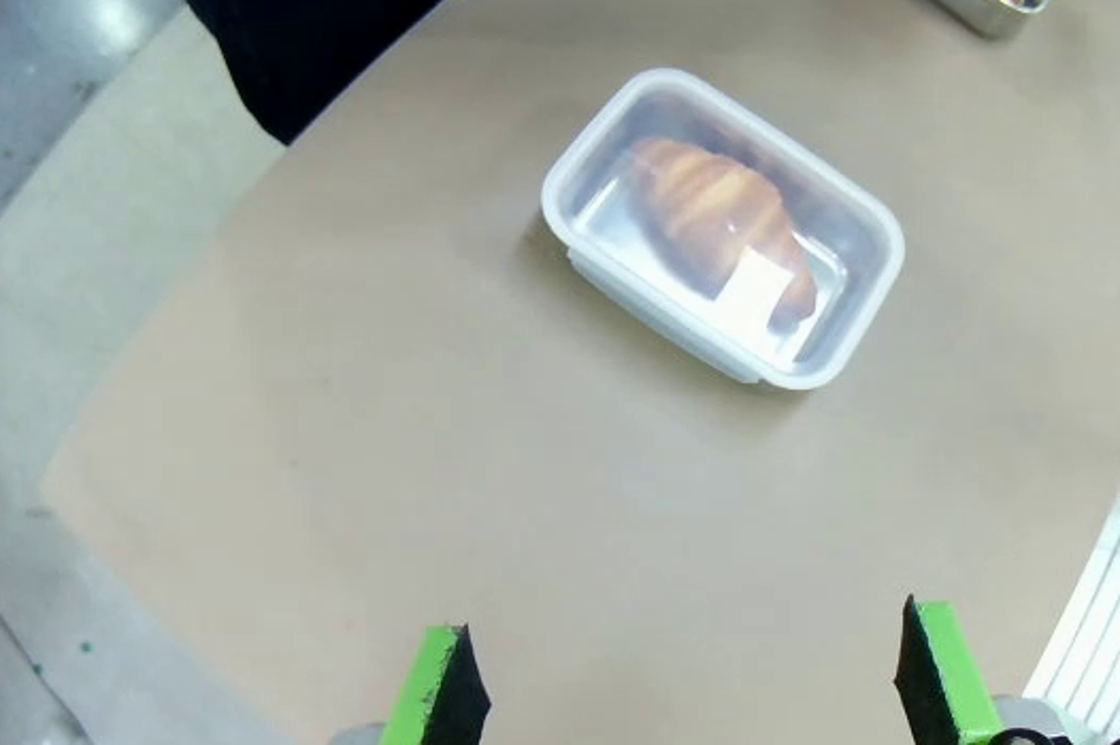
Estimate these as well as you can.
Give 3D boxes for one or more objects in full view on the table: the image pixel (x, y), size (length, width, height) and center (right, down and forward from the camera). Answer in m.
- clear plastic food container: [703, 220]; [0.195, 0.138, 0.057]; [0.092, -0.078, 0.444] m

